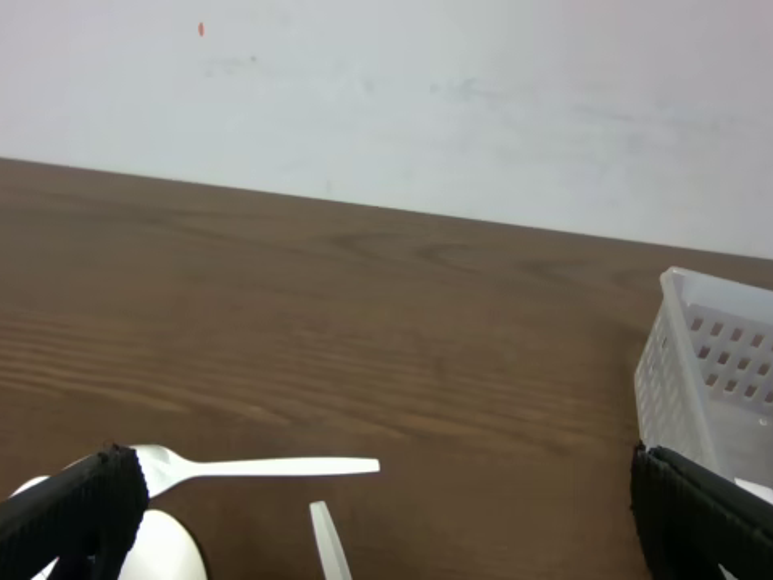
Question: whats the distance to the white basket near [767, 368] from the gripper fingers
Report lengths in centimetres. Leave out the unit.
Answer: 36.1

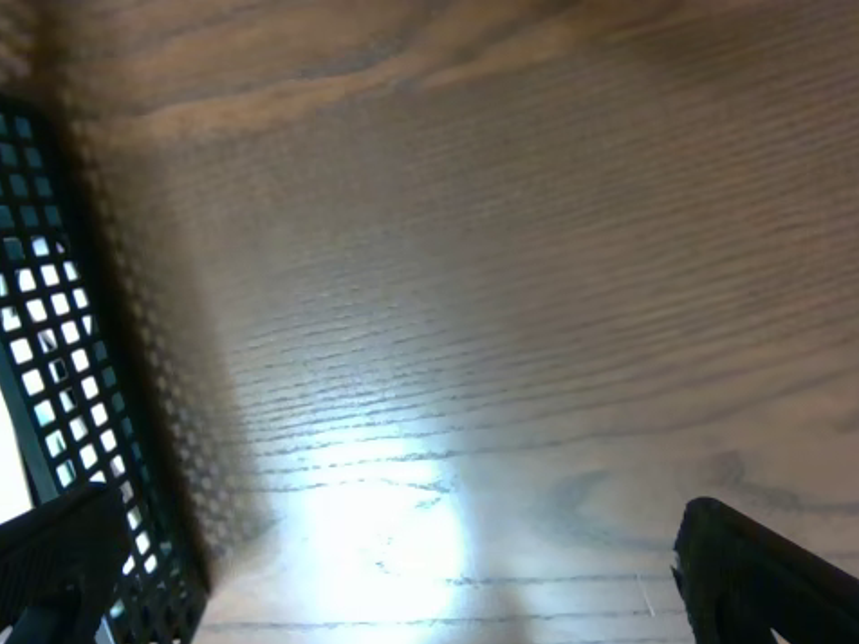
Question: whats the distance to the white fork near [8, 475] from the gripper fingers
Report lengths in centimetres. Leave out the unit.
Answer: 28.2

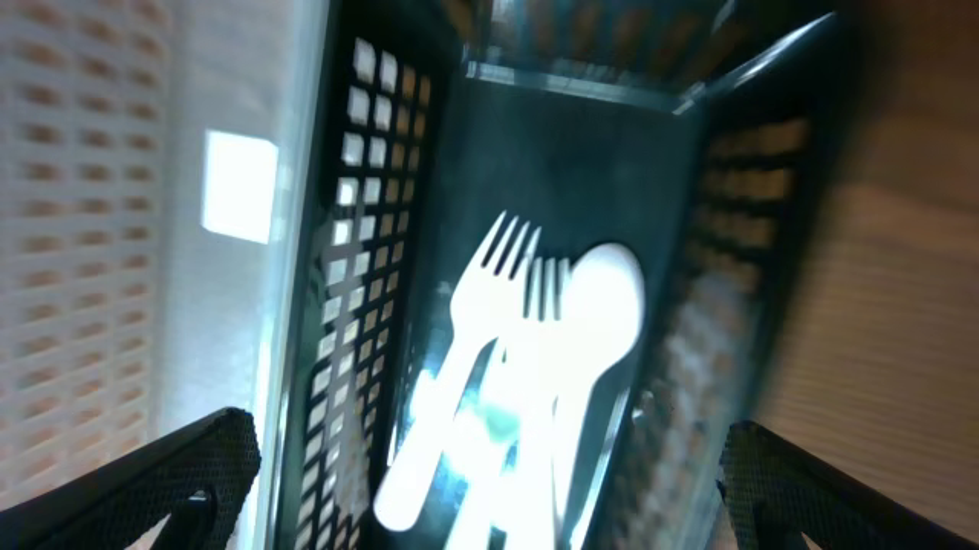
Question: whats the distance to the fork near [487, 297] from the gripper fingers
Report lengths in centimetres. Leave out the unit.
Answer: 11.4

